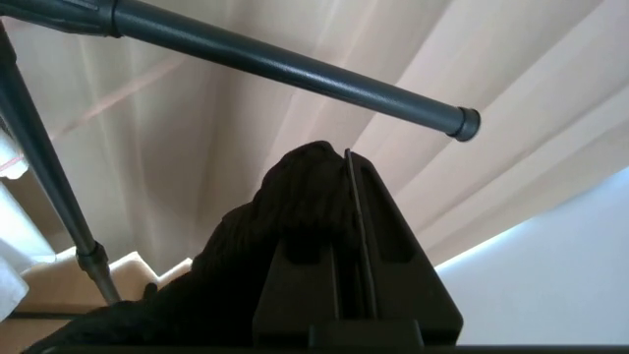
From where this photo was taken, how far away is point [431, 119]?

around 19.6 cm

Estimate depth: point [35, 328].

around 88.2 cm

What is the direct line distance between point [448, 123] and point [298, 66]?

around 10.1 cm

